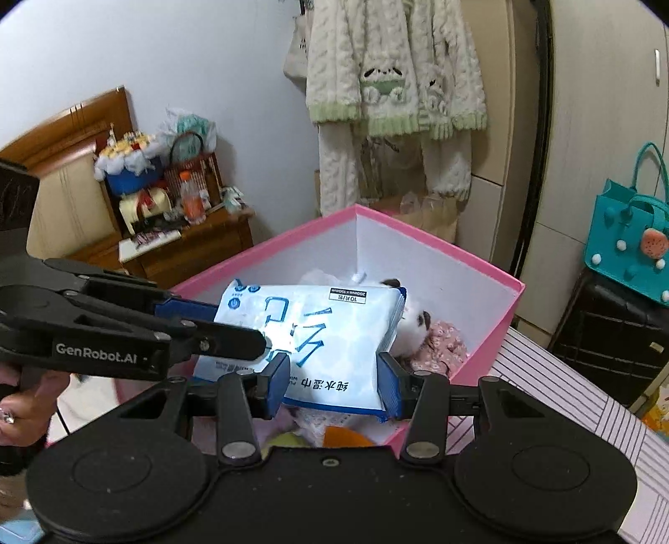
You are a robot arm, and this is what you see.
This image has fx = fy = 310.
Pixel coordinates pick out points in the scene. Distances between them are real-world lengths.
Question: What's the distance between the spot at pixel (394, 232) and the spot at pixel (470, 238)?
Answer: Just about 39.3 inches.

Question: So how far away from us is the spot at pixel (253, 133) in this picture?
Answer: That's 46.3 inches.

Question: Depth estimate for the spot at pixel (228, 152), please.
Answer: Around 45.8 inches.

Question: How far does the spot at pixel (159, 323) sit from the spot at pixel (431, 470)?
Answer: 4.7 inches or so.

Question: Give me the range from the camera to the spot at pixel (394, 232).
Answer: Estimated at 12.1 inches.

Question: I need to know which is nearer the camera, the spot at pixel (159, 323) or the spot at pixel (470, 238).
Answer: The spot at pixel (159, 323) sits closer.

Question: The spot at pixel (253, 316): how much farther than the spot at pixel (431, 470)?
Answer: 5.1 inches, approximately.

